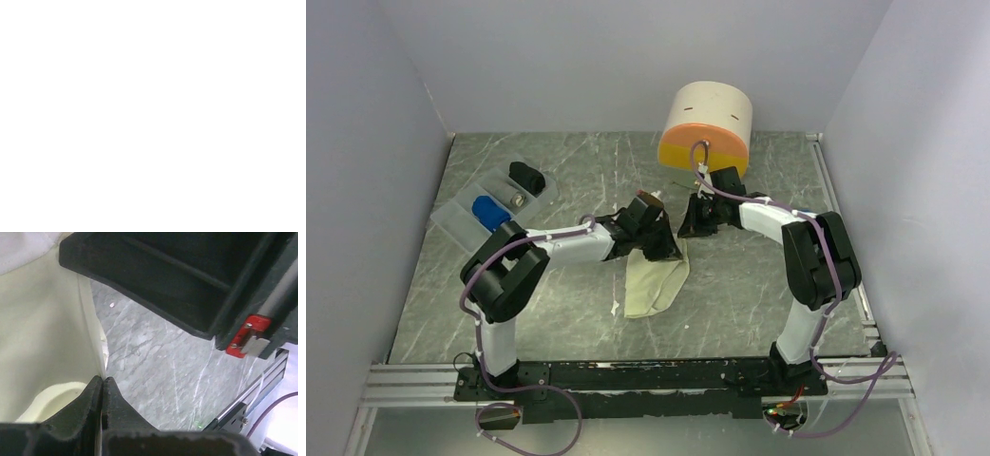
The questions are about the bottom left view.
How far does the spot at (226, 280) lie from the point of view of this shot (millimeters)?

97 mm

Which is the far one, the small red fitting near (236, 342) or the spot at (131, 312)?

the spot at (131, 312)

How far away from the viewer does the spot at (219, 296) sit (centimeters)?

10 cm

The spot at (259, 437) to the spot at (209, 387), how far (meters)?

0.39 m

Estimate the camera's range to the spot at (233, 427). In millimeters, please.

470 mm

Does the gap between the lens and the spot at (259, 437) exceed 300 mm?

yep

